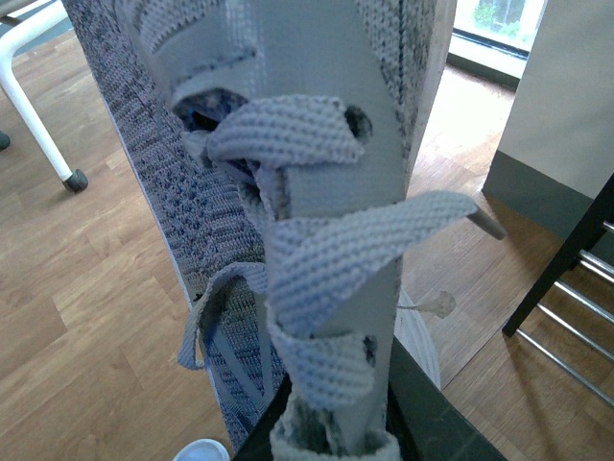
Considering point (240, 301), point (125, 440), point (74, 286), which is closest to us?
point (240, 301)

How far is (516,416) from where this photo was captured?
53.5 centimetres

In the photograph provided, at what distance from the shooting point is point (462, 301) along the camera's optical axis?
647 mm

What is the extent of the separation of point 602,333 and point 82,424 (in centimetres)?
83.2

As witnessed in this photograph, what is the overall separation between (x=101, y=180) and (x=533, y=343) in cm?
107.7

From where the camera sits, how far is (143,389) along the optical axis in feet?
2.11

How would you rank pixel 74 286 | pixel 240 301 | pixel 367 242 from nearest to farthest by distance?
pixel 367 242, pixel 240 301, pixel 74 286

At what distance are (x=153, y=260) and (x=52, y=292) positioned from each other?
0.23m

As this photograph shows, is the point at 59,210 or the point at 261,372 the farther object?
the point at 59,210

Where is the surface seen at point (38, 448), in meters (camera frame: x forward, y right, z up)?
(0.611, -0.430, -0.340)

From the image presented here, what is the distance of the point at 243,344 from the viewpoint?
0.10 m

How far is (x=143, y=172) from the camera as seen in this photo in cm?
11.5

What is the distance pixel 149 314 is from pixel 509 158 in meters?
0.73

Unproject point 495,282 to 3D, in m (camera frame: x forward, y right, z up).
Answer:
(0.657, 0.326, -0.080)

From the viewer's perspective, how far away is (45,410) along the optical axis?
2.130 ft

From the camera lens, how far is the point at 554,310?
1.994 feet

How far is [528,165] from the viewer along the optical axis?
0.66m

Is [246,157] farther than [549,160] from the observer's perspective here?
No

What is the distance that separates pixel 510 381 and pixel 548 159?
357 mm

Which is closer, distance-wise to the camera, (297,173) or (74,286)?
(297,173)

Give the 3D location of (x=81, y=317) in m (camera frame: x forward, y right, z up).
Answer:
(0.765, -0.454, -0.163)

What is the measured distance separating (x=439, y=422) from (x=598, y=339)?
26.32 inches

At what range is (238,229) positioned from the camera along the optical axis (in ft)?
0.35
